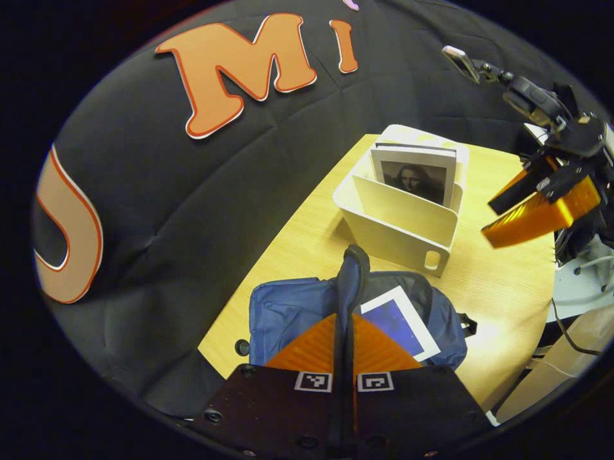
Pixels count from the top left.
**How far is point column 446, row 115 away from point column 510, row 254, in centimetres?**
They're about 85 centimetres apart.

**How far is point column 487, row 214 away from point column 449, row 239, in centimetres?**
They're about 18 centimetres apart.

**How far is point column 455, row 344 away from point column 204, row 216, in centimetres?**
They're about 49 centimetres apart.

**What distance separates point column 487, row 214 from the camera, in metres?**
It's 0.38 metres away.

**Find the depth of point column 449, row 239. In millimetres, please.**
It's 359 millimetres away.

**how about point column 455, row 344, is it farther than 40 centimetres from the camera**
No.

